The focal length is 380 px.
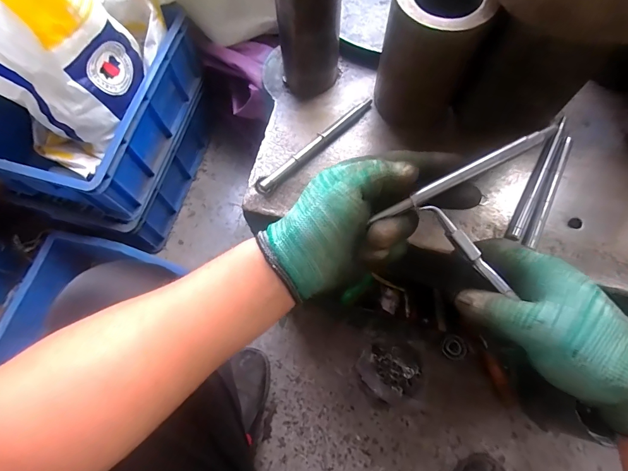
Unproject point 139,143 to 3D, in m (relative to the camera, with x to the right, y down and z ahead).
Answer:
(-0.313, -0.166, 0.673)

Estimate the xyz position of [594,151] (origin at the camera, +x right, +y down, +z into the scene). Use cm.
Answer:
(30.2, -9.1, 40.5)

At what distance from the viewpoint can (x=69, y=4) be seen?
0.530 meters

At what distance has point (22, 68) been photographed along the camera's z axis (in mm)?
566

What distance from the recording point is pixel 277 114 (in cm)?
43.6

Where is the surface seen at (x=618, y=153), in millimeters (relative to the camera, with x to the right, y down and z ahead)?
(330, -89, 407)

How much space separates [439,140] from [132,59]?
0.581 metres

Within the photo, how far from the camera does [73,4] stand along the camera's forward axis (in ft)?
1.755

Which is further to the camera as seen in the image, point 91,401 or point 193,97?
point 193,97

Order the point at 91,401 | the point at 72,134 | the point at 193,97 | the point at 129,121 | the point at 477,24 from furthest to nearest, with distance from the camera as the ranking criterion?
1. the point at 193,97
2. the point at 72,134
3. the point at 129,121
4. the point at 477,24
5. the point at 91,401

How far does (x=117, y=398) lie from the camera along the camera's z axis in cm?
25.8

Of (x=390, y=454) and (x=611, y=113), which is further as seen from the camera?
(x=390, y=454)

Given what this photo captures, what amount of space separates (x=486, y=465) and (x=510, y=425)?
101 mm

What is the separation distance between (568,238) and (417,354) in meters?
0.411

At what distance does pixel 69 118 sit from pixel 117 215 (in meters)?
0.184

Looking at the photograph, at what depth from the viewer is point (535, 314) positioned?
0.246 meters

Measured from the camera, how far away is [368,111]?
438mm

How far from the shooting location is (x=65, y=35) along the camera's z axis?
21.69 inches

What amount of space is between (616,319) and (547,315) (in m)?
0.041

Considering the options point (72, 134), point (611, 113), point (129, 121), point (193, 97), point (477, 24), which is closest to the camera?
point (477, 24)

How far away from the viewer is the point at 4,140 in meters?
0.694

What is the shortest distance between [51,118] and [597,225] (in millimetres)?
819

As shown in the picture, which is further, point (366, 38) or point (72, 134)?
point (72, 134)
